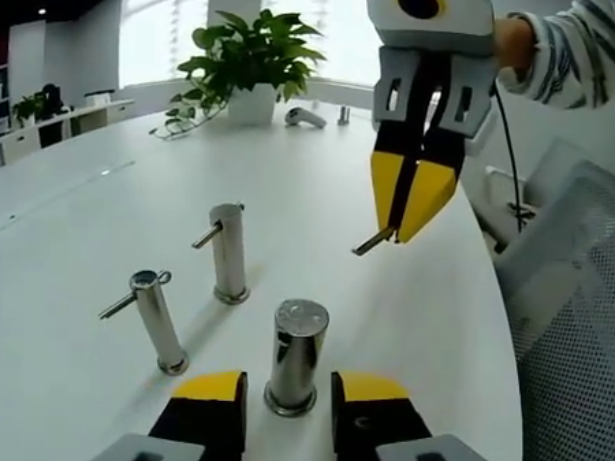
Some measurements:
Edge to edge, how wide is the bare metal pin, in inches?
Approximately 0.7 inches
